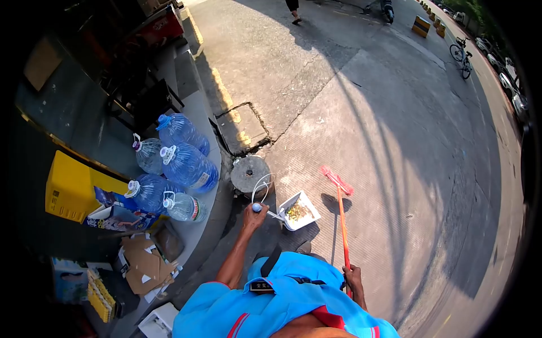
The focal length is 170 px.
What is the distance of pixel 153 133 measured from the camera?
1238mm

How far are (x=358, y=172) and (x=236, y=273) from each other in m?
1.347

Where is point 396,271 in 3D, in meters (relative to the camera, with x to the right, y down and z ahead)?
(1.124, 0.948, 1.015)

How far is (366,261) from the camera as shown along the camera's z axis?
1133 mm

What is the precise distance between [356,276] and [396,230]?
1046 millimetres

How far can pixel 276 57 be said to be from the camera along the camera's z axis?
200.9 cm

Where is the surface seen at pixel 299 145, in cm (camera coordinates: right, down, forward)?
(27.4, -17.9, 157.8)

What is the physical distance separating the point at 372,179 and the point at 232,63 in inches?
86.89

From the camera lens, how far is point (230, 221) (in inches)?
58.96

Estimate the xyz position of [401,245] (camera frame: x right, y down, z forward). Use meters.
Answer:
(1.166, 0.711, 1.086)

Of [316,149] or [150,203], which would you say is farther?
[316,149]

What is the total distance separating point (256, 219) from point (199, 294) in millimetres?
340

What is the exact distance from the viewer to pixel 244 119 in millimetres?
1710

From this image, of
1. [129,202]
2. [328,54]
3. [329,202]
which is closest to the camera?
[129,202]

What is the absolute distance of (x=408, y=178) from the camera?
51.22 inches

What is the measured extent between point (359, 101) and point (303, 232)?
1497 millimetres

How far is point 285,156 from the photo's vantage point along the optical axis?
1.578m

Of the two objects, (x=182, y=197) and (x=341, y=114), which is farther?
(x=341, y=114)

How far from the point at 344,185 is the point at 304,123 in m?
0.737

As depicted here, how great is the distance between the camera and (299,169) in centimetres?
153.6

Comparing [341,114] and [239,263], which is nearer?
[239,263]

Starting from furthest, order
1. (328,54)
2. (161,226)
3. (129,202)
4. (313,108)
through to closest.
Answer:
(328,54) → (313,108) → (161,226) → (129,202)

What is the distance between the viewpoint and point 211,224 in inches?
44.94
